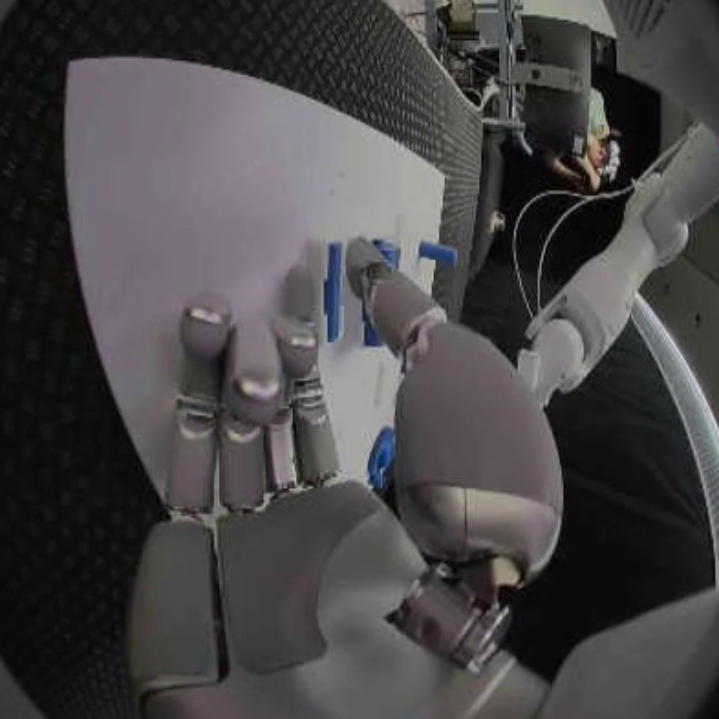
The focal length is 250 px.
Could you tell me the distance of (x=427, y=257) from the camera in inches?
10.02

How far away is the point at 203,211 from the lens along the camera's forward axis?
76mm

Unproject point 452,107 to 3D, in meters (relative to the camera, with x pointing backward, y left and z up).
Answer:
(-0.283, -0.150, 0.305)

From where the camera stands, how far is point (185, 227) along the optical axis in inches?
2.84

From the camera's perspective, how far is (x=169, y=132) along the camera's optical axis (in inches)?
2.13

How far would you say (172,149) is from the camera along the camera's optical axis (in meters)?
0.058

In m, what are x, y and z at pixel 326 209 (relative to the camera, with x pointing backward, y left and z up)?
(-0.132, 0.019, 0.070)

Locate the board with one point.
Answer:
(200, 161)

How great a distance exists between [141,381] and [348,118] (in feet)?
0.525

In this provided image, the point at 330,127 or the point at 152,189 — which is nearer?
the point at 152,189

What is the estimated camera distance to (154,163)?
0.178 ft

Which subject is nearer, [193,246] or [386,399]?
[193,246]

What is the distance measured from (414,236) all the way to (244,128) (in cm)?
20.3

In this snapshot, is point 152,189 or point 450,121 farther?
point 450,121

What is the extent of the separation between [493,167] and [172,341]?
1.637 m

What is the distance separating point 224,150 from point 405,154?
175mm

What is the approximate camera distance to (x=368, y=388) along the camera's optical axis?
0.250 metres

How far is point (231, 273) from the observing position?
0.312 ft
